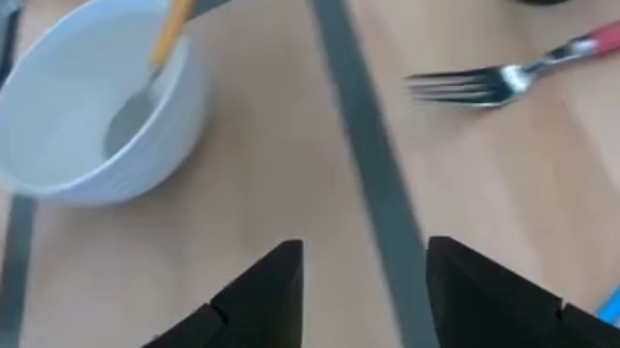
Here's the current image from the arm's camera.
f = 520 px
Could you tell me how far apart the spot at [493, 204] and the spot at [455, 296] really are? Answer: 18.8 cm
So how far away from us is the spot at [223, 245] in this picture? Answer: 31.5 cm
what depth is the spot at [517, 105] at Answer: 28.3 cm
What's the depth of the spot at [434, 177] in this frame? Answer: 28.2 cm
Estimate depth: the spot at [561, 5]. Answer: 30.0 cm
